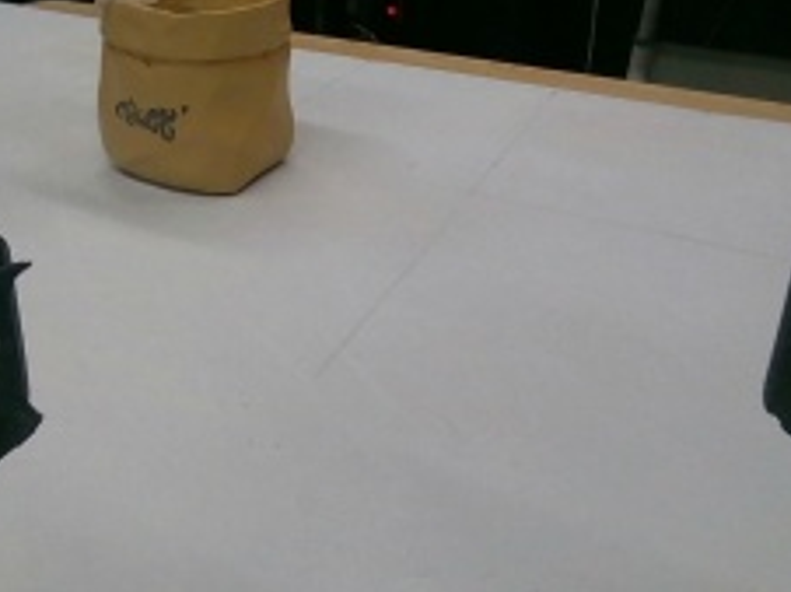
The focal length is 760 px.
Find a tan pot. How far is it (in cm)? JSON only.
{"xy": [194, 50], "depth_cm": 29.1}
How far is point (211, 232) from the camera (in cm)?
29.6
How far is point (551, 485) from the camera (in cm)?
18.7
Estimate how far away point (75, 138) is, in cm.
37.7
